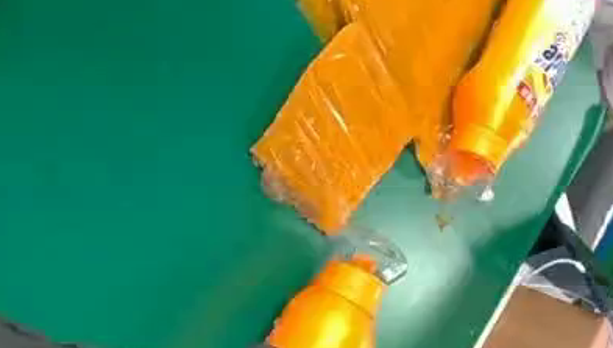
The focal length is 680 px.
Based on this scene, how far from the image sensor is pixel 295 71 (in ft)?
1.533

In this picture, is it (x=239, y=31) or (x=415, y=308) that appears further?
(x=415, y=308)

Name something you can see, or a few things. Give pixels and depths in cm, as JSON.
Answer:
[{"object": "bottle", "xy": [527, 33], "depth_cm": 56.1}]

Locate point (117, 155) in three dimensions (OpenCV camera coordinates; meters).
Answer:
(-0.102, -0.009, 0.383)

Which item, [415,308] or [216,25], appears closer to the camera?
[216,25]

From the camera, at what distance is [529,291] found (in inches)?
31.82

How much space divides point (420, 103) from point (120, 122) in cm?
26.9

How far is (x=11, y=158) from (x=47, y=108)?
0.098 feet

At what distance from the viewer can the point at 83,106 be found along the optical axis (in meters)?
0.362

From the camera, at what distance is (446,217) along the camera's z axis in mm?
657

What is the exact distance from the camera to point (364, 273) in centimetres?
49.4

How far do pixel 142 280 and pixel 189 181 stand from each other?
0.066m

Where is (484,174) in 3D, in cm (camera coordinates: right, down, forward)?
(15.4, 0.0, 57.4)

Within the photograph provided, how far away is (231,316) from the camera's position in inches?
18.90

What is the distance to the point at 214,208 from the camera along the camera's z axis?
0.443m

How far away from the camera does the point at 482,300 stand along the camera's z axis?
75.9 cm

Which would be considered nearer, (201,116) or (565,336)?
(201,116)

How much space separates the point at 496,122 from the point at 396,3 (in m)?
0.131
